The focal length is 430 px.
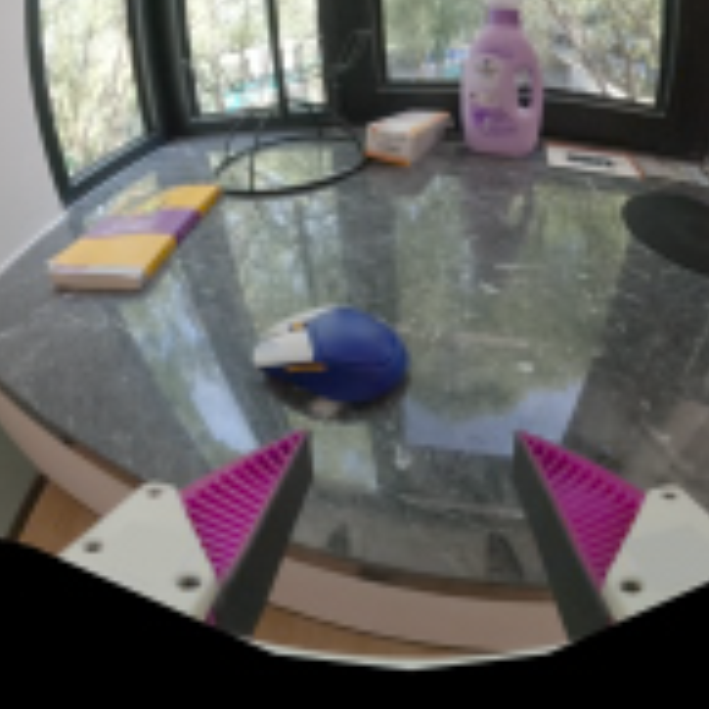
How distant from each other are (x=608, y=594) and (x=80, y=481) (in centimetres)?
121.1

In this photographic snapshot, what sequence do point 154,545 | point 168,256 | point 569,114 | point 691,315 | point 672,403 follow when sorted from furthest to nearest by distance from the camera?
point 569,114 > point 168,256 > point 691,315 > point 672,403 > point 154,545

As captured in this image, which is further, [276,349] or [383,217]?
[383,217]

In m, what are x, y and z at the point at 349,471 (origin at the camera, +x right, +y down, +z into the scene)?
(-0.004, 0.070, 0.249)

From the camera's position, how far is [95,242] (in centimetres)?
47.2

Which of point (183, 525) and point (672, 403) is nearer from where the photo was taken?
point (183, 525)

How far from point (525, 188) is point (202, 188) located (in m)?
0.45

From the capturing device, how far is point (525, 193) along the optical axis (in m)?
0.49

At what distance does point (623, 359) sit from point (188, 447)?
0.32 m

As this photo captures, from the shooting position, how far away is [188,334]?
35.5 centimetres

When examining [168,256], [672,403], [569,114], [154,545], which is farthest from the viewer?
[569,114]

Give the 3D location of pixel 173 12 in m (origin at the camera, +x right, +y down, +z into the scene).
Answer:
(-0.447, -0.724, 0.656)

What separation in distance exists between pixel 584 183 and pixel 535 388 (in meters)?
0.39

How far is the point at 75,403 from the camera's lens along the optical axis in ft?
1.00

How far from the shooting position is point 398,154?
22.49 inches

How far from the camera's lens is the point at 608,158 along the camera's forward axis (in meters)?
0.56

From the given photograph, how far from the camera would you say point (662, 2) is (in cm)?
39.2

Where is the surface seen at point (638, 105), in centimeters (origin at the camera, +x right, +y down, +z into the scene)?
(50.4, -43.3, 54.4)

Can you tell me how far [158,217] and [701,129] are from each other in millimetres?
917

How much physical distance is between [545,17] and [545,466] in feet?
2.54

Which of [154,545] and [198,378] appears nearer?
[154,545]

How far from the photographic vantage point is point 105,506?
963 mm

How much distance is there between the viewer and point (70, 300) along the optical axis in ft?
1.38
